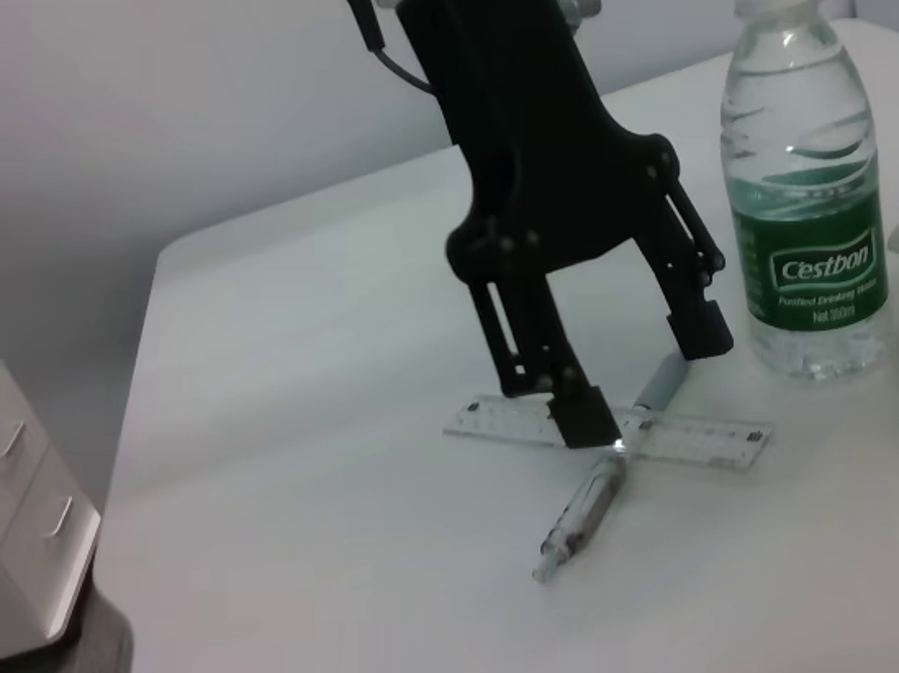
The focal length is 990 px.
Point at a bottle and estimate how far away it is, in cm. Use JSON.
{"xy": [798, 141], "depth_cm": 37.8}
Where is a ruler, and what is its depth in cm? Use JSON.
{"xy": [667, 436], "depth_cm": 41.7}
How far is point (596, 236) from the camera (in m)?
0.315
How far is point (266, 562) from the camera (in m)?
0.419
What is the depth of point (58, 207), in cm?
76.6
